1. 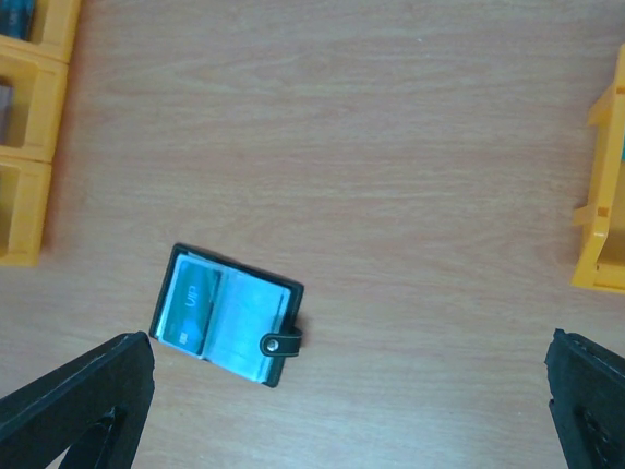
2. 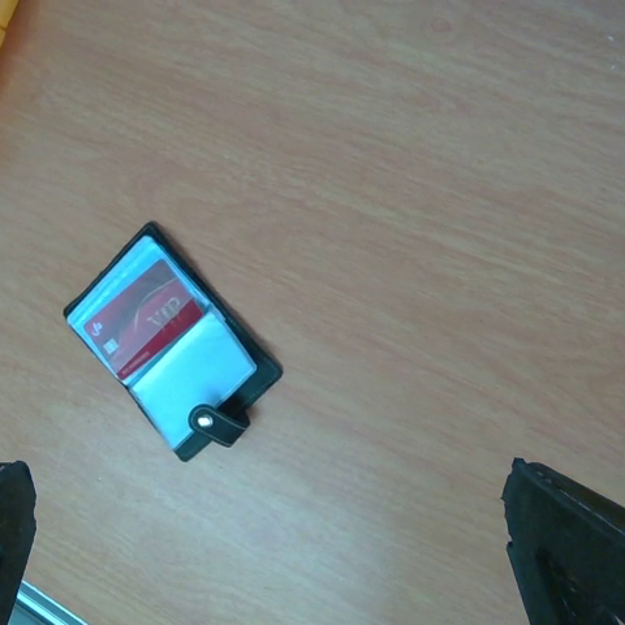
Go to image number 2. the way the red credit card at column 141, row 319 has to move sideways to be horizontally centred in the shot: right.
